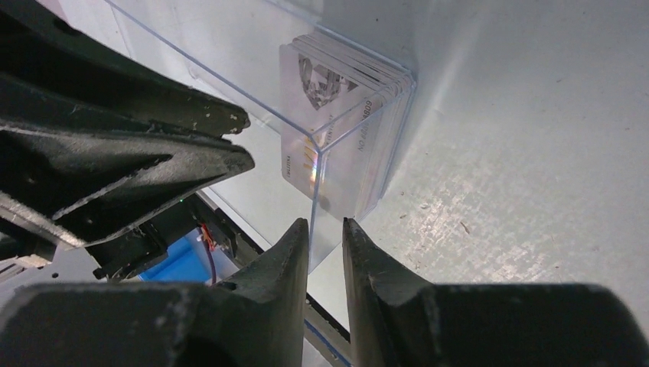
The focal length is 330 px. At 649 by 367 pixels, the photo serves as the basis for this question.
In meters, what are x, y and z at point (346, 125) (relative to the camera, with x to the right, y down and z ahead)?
(0.008, -0.024, 0.134)

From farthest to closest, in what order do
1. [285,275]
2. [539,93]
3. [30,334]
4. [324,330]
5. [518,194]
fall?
[324,330]
[518,194]
[539,93]
[285,275]
[30,334]

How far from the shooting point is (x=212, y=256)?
62.2 cm

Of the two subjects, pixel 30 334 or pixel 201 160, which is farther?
pixel 201 160

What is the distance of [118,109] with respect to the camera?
145mm

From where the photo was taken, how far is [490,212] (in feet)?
0.49

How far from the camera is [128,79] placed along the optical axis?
0.448 ft

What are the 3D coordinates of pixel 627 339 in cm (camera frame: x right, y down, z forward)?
(2.9, 1.5, 3.2)

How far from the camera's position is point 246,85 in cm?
22.7

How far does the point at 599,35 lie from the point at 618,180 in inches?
1.87

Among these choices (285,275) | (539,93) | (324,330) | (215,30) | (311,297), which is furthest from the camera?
(324,330)

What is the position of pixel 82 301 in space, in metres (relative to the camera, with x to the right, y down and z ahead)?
(-0.025, 0.012, 0.033)

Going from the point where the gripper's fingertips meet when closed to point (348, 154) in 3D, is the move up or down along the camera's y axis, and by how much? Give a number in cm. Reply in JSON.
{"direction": "up", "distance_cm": 3.0}

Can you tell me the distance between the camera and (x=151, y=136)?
0.12 metres

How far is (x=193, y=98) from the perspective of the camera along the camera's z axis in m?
0.15

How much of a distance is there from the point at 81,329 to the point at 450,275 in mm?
189

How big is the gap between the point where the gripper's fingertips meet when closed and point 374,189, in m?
0.04

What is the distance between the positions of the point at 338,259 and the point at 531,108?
19.6 cm

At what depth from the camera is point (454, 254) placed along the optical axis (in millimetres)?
179

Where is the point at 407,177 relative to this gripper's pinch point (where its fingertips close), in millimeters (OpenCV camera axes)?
(42, -21, 22)

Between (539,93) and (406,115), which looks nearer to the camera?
(539,93)

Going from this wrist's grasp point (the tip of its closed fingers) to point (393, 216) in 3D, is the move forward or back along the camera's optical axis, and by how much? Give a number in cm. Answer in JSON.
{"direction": "forward", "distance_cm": 4.7}

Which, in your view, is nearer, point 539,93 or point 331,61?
point 539,93

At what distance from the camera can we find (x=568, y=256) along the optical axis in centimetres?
13.4

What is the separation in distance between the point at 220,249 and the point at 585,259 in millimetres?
516

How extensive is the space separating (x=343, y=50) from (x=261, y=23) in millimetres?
65
